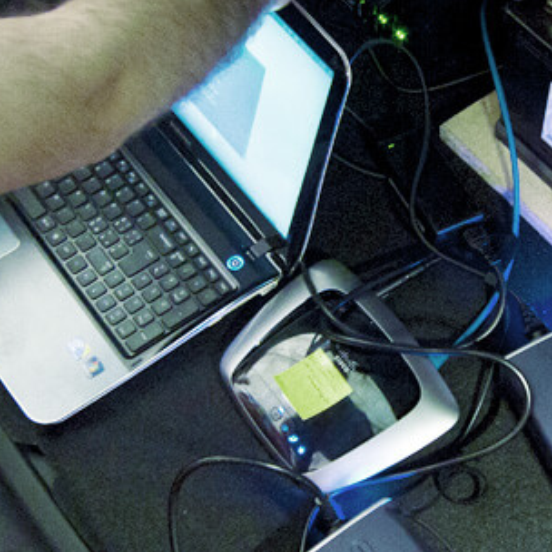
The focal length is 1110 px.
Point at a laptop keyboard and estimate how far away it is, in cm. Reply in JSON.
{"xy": [124, 251], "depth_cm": 84.7}
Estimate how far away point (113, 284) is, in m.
0.834
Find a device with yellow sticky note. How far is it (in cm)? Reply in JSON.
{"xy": [335, 384], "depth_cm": 80.0}
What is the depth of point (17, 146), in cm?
66.7
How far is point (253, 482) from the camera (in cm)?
79.8
